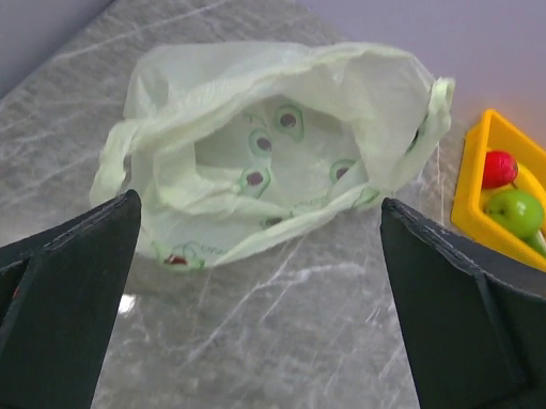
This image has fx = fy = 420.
Counting only the direction the gripper points, the bag at (250, 141) is ahead of the jaw tips by 25.0 cm.
The TCP must translate sideways to align with the bag at (250, 141), by 2.8 cm to the left.
